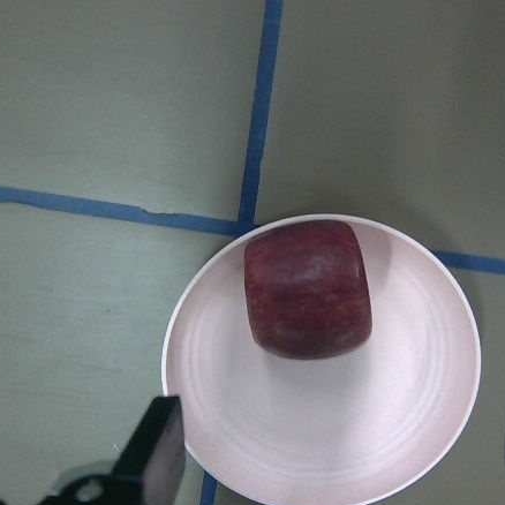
**What's the range from the camera to the apple at (307, 288)? No need to be exact. Reply in plain English.**
The range from the camera to the apple at (307, 288) is 26 centimeters.

**In image terms, is the apple at (307, 288) left of the end effector? Answer yes or no.**
Yes.

**Vertically, in the tool's frame, how far is it from the tool tip's line to the apple at (307, 288)? No need to be exact. Reply in plain English.**
In the end effector frame, the vertical misalignment between the approach axis and the apple at (307, 288) is 1 centimeter up.

